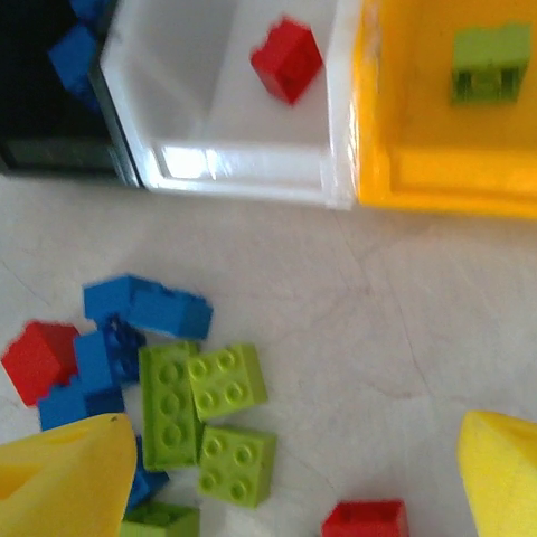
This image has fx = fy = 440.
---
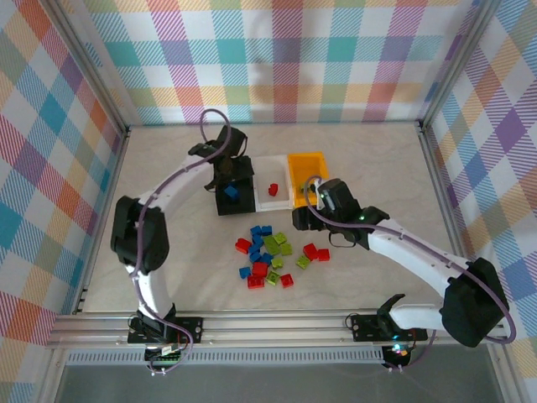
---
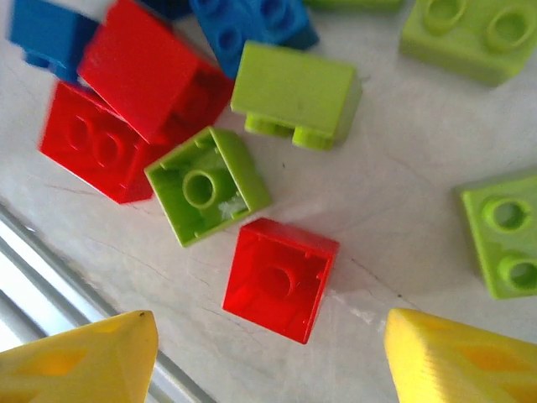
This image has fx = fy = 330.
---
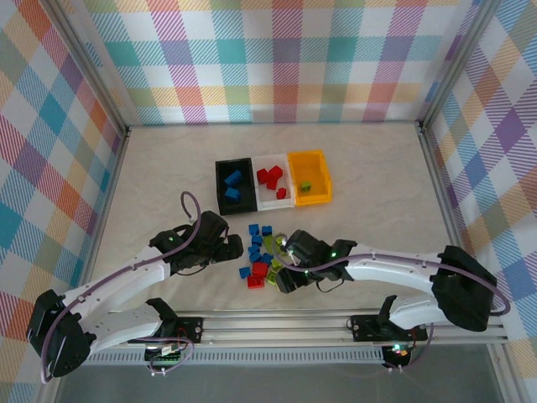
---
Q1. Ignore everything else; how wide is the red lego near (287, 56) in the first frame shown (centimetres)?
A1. around 3.6 cm

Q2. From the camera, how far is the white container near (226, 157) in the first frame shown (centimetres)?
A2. around 22.2 cm

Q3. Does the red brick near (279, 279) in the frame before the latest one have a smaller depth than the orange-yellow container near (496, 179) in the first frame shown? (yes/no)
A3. yes

